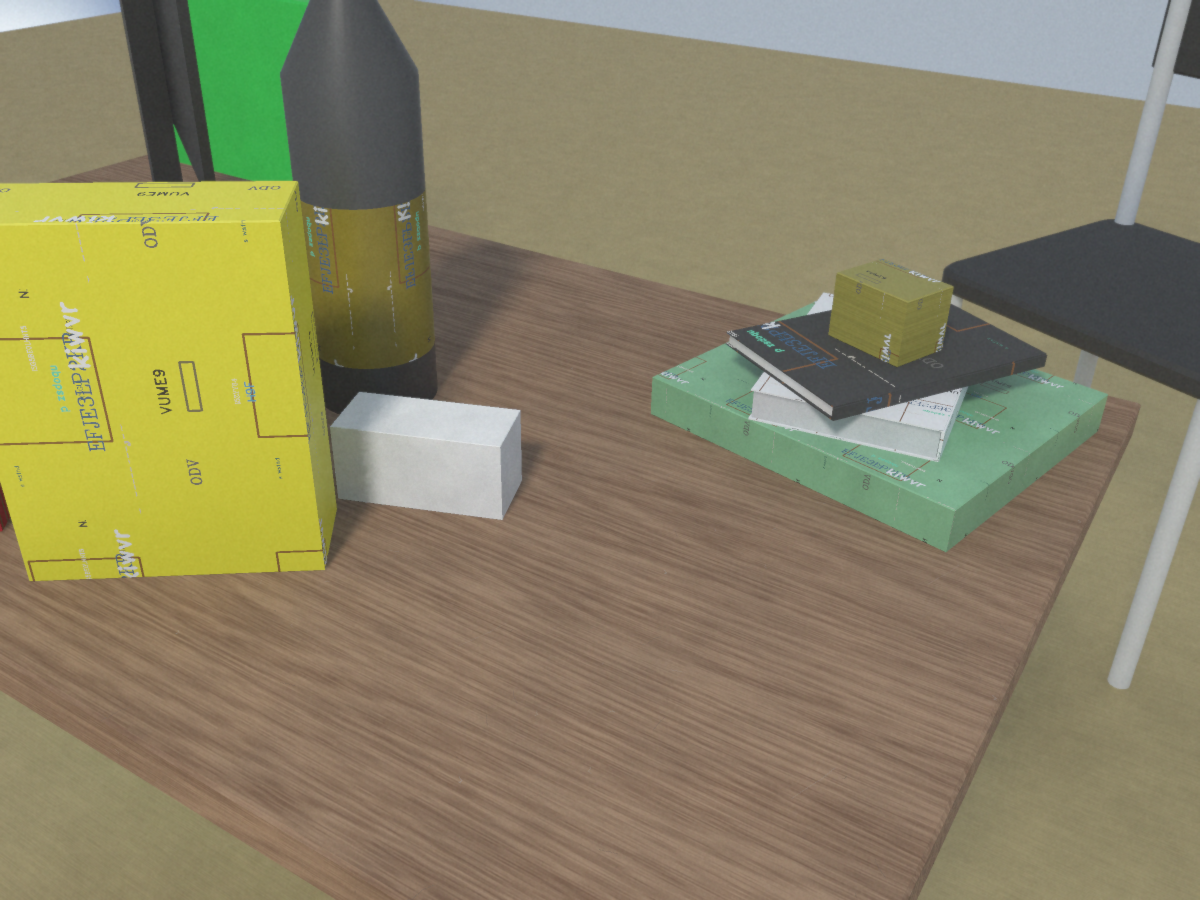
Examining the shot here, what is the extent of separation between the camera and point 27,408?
592 mm

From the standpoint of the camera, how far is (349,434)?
2.296 feet

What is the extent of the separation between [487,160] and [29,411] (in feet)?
10.137

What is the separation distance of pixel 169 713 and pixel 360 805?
11.8 cm

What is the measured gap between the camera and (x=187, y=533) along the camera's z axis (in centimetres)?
64.0

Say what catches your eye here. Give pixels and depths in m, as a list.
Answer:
- book (871, 379): 0.746 m
- box (161, 381): 0.592 m

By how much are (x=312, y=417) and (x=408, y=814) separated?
0.232 metres

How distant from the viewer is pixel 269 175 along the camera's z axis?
6.929 feet

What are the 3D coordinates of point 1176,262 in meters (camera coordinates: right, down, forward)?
(0.813, -0.264, 1.608)

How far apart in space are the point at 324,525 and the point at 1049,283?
118.6 centimetres

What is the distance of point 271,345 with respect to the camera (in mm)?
587

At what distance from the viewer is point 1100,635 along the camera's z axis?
161.5 cm

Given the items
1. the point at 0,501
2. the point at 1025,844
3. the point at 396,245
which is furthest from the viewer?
the point at 1025,844

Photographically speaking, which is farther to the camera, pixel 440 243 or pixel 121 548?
pixel 440 243

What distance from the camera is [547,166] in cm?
351.1

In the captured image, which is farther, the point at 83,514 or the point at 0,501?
the point at 0,501

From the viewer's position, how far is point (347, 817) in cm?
50.6

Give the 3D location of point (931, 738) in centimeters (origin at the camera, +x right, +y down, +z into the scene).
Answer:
(16.1, 14.0, 55.4)
